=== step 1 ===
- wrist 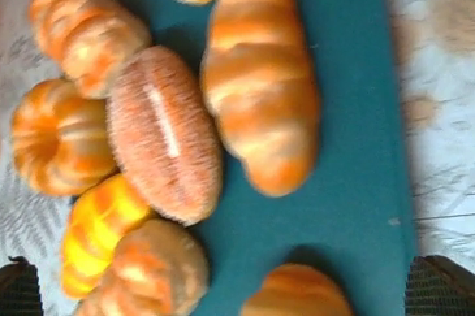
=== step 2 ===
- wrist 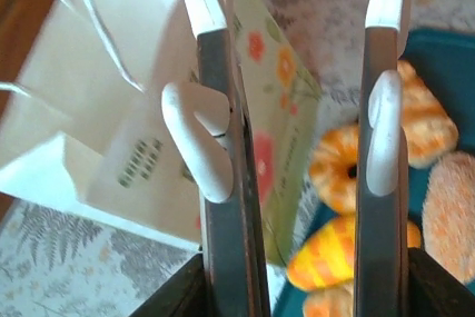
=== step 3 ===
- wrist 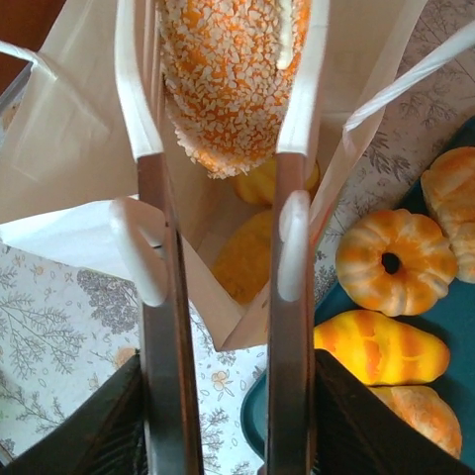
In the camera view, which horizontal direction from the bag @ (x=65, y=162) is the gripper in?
Right.

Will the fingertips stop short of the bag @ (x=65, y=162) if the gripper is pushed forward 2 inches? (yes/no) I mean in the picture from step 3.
Yes.

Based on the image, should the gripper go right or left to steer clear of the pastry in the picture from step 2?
Left.

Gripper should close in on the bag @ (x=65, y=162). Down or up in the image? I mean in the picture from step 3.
Up.

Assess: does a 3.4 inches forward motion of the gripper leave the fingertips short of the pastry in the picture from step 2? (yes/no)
Yes.

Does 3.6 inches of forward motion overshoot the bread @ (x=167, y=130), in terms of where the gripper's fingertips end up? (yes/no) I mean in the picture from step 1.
No.

